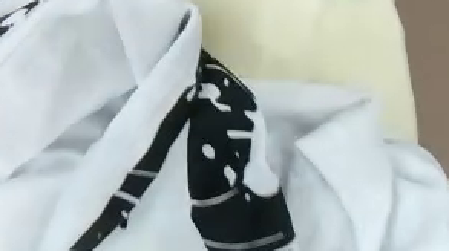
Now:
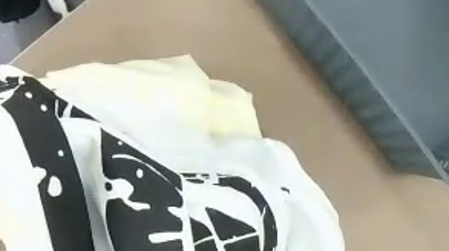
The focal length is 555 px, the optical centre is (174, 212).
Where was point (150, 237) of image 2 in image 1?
moved
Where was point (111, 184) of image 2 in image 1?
moved
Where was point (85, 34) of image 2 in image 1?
out of view
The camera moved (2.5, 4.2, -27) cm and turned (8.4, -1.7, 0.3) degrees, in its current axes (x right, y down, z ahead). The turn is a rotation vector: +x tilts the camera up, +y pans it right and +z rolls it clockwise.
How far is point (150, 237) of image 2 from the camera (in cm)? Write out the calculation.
Match in image 1: it moved, so can't triangulate
Estimated depth ≈ 12.6 cm
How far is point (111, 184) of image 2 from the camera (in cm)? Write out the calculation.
Match in image 1: it moved, so can't triangulate
Estimated depth ≈ 13.1 cm
